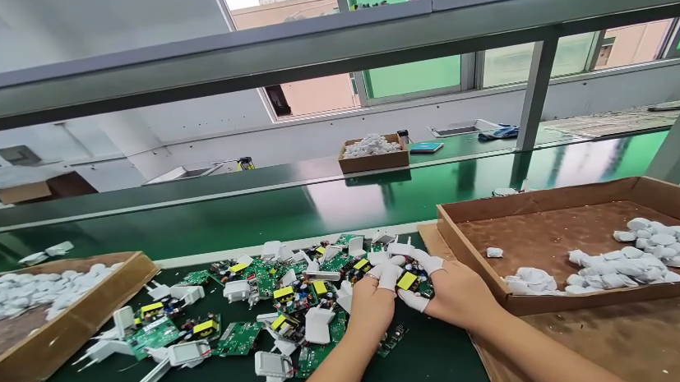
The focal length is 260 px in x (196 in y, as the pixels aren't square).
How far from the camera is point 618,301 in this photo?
0.866 feet

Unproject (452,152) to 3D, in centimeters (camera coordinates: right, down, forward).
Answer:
(44.6, -20.1, 100.5)

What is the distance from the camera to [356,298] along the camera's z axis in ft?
0.856

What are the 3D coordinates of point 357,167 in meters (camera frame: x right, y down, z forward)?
(0.068, -0.110, 0.956)

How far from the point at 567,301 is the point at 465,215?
249 mm

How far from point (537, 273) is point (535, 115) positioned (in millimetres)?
759

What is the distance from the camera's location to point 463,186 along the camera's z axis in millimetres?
2928

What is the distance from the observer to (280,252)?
467 mm

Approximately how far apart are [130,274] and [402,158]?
82.8cm

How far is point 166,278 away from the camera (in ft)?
1.840

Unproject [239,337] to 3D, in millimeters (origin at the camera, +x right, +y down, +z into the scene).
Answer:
(-132, 256, 330)

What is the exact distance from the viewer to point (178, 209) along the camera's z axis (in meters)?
2.386

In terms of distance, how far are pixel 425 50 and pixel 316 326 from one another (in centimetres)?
71.5

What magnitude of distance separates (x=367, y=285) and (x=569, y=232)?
393 millimetres

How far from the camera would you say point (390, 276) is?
0.275 meters

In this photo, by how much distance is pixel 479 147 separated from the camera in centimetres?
101.3

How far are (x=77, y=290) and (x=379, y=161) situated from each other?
85.5cm

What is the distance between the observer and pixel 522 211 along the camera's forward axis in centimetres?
47.8
